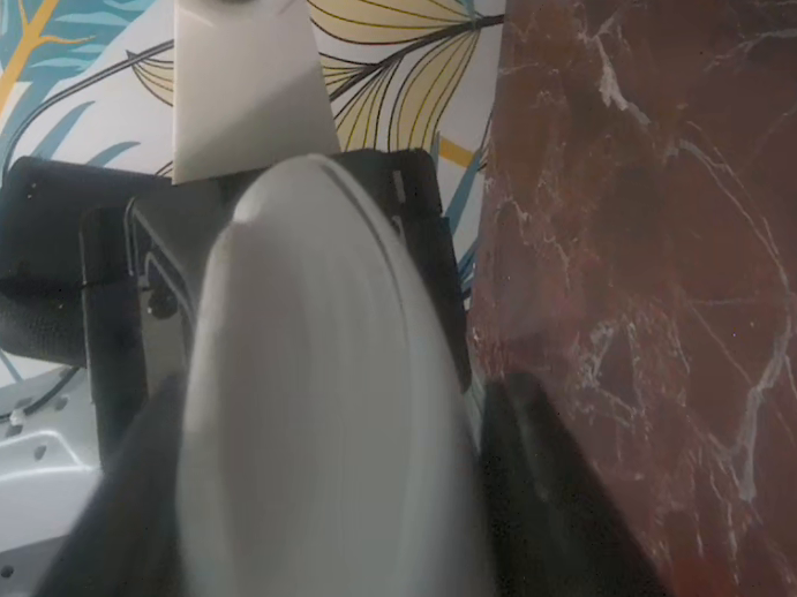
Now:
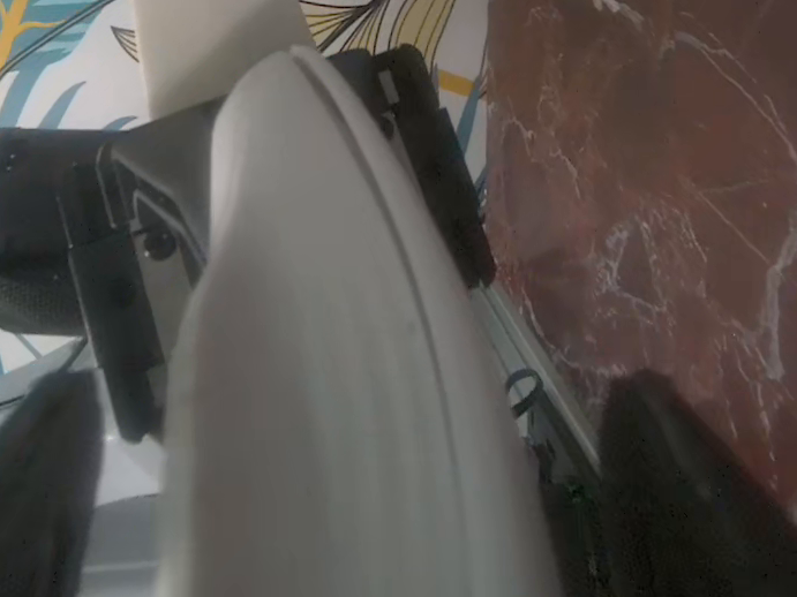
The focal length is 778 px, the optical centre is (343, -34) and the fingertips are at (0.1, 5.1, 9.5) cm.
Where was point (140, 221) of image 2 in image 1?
[147, 279]
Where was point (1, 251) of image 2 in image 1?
[14, 275]
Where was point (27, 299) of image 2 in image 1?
[33, 325]
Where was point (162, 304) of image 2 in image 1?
[156, 358]
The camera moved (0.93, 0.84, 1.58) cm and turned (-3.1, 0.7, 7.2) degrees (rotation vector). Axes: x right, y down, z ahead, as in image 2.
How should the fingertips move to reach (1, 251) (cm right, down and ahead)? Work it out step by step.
In image 1: (14, 275)
Lens distortion: small
Without the rotation = (14, 275) rotated by (3.1, -0.7, -7.2) degrees = (48, 267)
Parallax in x = 48 - 1 = 47 px
Pixels from centre = 48 - 343 = -295 px
Depth = (focal length * move right - pixels from centre * move ahead) / parallax = (778 * 0.93 - (-295) * 1.58) / 47 = (723.54 - (-466.1)) / 47 = 1189.64 / 47 = 25.3 cm
Right of the camera ≈ -11.1 cm
Down from the camera ≈ 8.7 cm
Offset = (right, down, depth) - fingertips = (-11.1, 8.7, 25.3) - (0.1, 5.1, 9.5) = (-11.2, 3.6, 15.8) cm
Would the fingertips close on that exact spot? no
